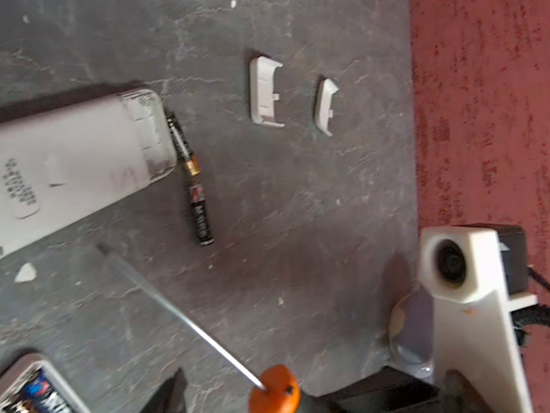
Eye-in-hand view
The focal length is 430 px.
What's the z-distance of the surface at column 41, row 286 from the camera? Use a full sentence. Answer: The range from the camera to the surface at column 41, row 286 is 0.238m.
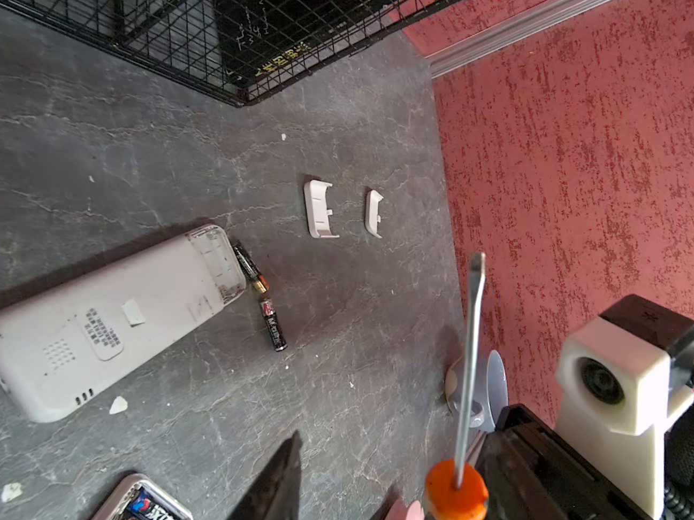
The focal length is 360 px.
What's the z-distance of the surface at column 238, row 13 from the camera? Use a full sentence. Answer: The range from the camera to the surface at column 238, row 13 is 0.296m.
